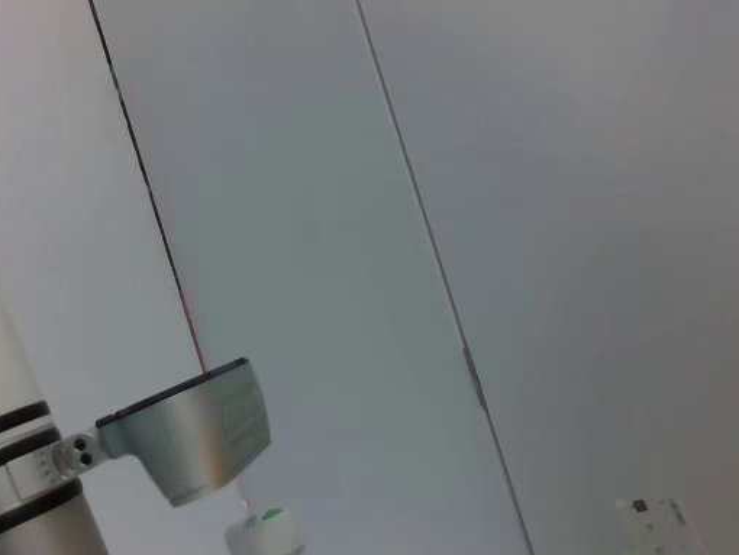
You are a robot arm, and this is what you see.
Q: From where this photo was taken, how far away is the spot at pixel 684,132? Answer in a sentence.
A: The distance from the camera to the spot at pixel 684,132 is 483 mm.
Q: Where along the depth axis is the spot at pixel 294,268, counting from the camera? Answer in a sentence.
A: The spot at pixel 294,268 has a depth from the camera of 778 mm.
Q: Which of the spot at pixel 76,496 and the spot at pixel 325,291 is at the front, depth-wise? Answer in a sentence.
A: Checking the spot at pixel 76,496 against the spot at pixel 325,291, the one with less depth is the spot at pixel 76,496.
